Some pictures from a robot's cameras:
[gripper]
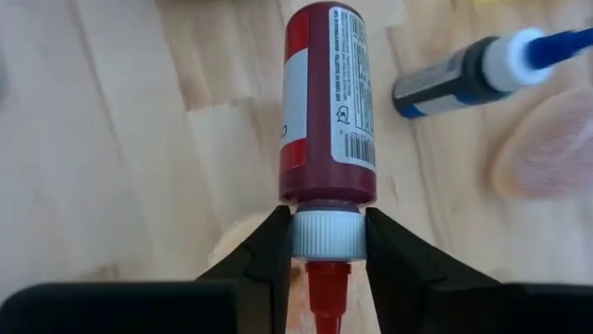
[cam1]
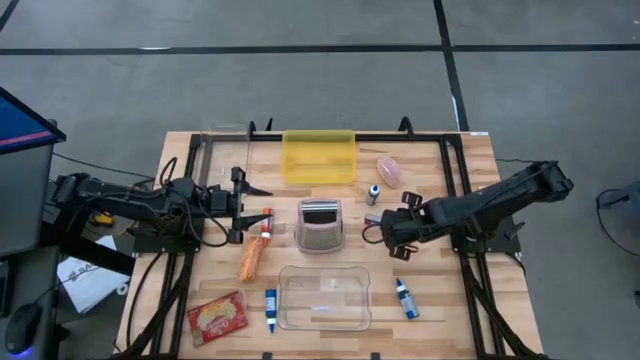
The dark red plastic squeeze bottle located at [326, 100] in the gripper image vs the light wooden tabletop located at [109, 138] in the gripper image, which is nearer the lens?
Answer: the dark red plastic squeeze bottle
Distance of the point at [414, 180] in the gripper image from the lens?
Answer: 24.1 cm
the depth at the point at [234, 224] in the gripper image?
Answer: 20.6 cm
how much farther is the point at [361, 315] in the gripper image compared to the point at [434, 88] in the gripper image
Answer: 4.2 cm
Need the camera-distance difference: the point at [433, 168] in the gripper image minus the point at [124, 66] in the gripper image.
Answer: 5.6 cm
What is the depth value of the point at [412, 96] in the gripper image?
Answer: 21.2 cm
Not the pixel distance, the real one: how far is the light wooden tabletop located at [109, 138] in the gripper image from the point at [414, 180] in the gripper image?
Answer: 21.7 cm
